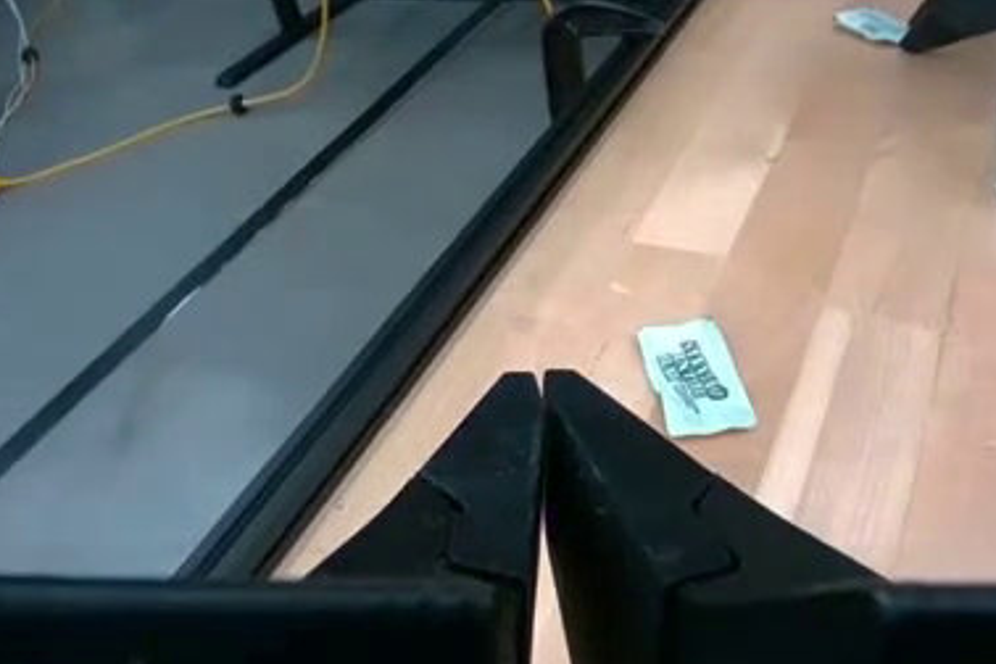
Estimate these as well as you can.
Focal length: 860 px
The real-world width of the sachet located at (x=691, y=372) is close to 3 centimetres.
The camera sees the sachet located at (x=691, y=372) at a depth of 34 centimetres.
